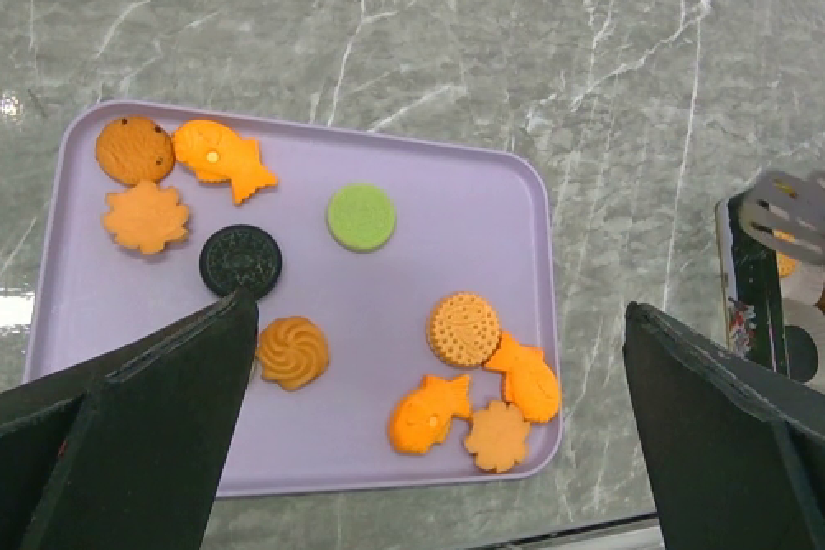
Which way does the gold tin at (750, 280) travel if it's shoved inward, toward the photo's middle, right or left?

Left

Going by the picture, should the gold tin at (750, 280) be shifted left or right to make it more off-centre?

Right

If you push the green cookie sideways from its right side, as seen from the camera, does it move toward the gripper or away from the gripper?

Away from the gripper

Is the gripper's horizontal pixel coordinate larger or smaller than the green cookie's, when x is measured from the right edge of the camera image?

Smaller

